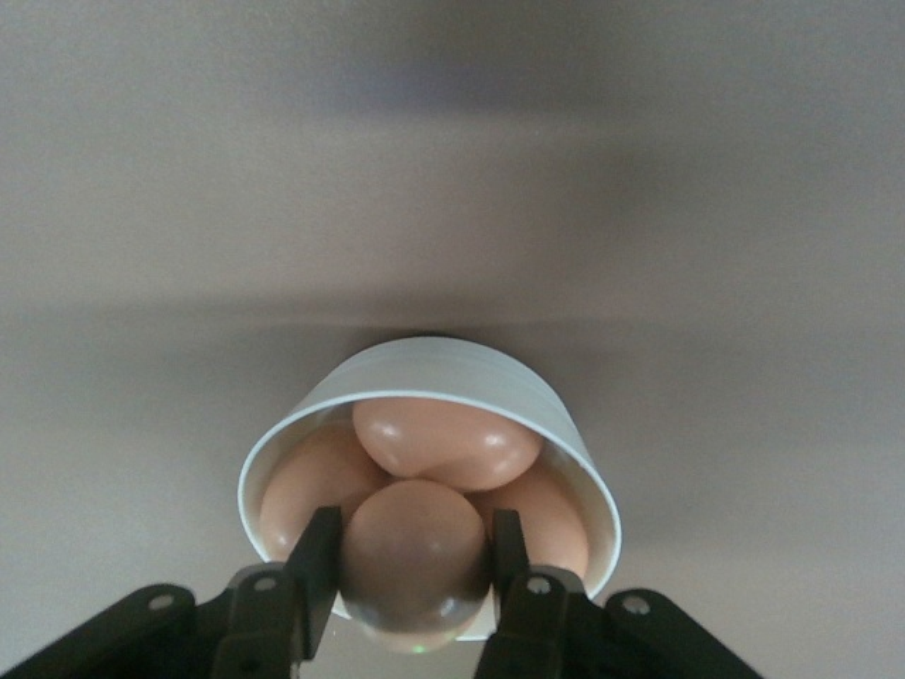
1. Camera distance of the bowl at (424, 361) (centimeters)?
Roughly 15.7 centimeters.
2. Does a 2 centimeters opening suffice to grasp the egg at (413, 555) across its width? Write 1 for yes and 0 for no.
0
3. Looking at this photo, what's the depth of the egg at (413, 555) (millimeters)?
Approximately 135 millimeters.
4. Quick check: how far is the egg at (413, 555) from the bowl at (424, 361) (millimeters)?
Roughly 52 millimeters in a straight line.
